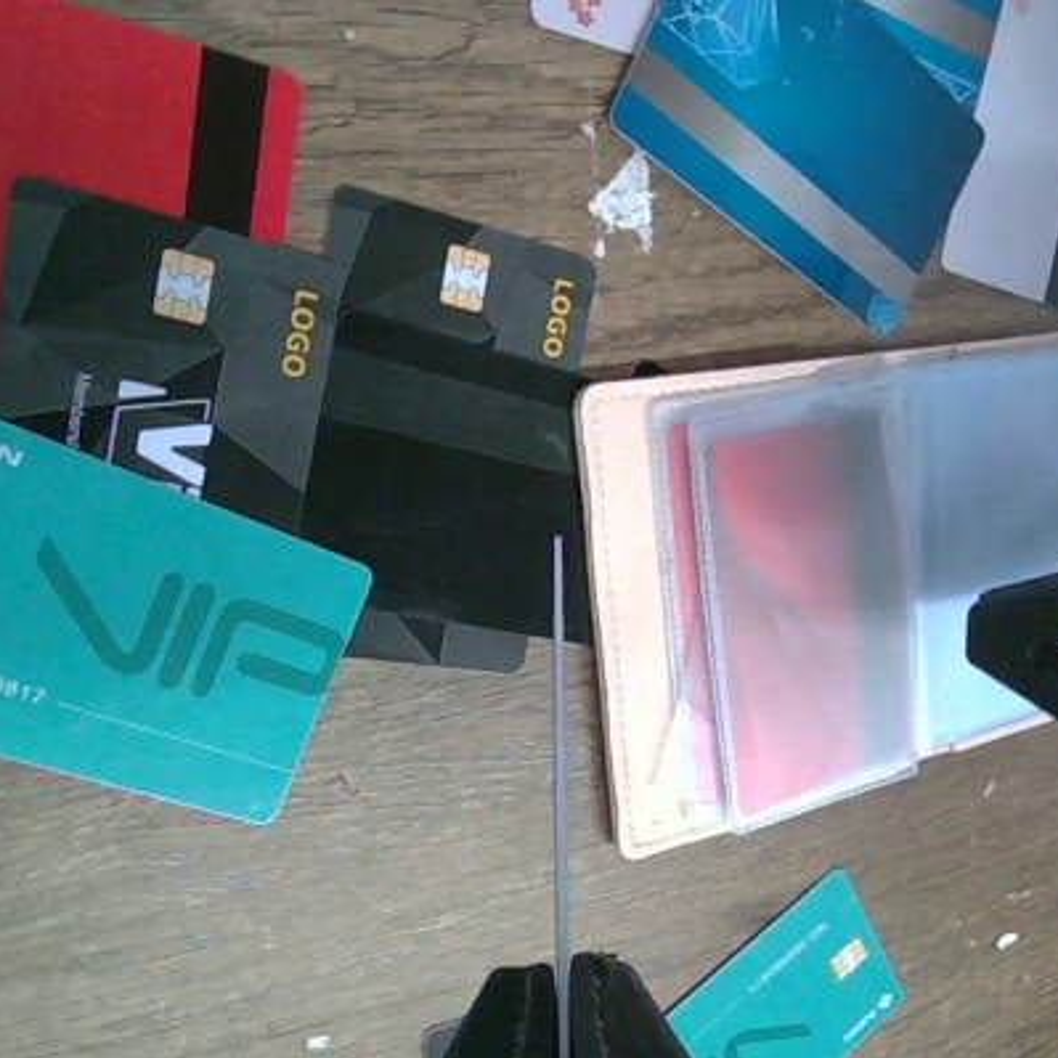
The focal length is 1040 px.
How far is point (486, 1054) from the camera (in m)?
0.07
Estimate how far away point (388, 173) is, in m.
0.19
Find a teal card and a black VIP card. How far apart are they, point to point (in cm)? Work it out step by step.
Teal card: at (11, 597), depth ≈ 17.3 cm
Black VIP card: at (160, 343), depth ≈ 17.6 cm
Gap in the image plane ≈ 5.0 cm
Depth gap = 17.6 - 17.3 = 0.3 cm
Total distance = √(gap in the image plane² + depth gap²) = √(5.0² + 0.3²) = 5.0 cm
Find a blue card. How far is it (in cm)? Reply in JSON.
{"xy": [791, 112], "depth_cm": 21.7}
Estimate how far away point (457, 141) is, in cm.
19.2
